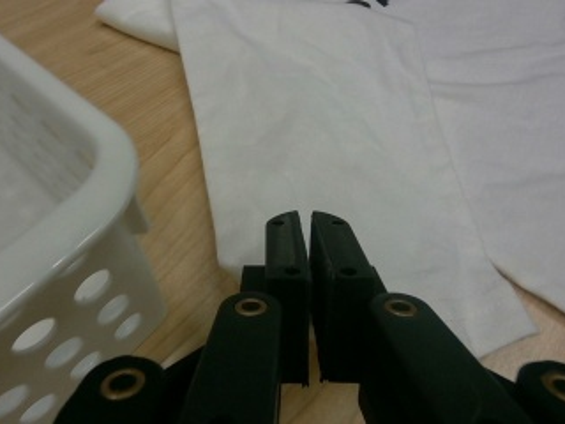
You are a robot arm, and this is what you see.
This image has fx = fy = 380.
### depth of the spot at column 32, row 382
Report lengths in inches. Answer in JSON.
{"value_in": 3.8}

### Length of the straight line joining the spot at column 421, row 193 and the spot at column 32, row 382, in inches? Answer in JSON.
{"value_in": 6.3}

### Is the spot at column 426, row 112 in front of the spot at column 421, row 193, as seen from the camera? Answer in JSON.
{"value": false}

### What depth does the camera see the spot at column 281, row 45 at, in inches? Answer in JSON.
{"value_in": 8.9}

